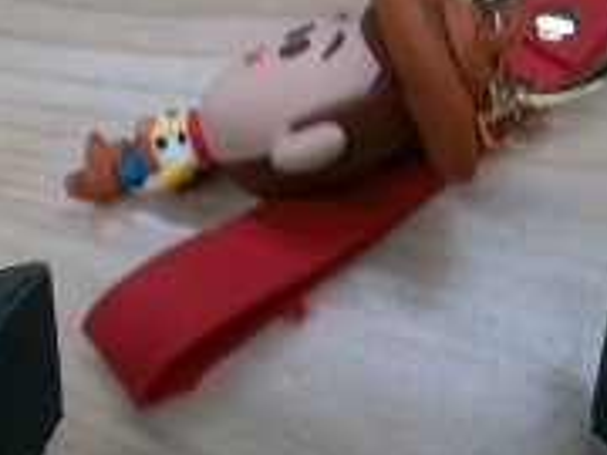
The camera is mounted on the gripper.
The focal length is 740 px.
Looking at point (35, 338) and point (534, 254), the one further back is point (534, 254).
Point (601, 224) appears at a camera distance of 122 millimeters.
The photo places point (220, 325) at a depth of 108 millimeters.
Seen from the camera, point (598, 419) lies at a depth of 104 millimeters.
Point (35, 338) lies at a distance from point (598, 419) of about 78 millimeters.
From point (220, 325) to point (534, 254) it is 52 millimeters.
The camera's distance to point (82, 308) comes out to 123 millimeters.
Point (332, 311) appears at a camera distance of 119 millimeters.
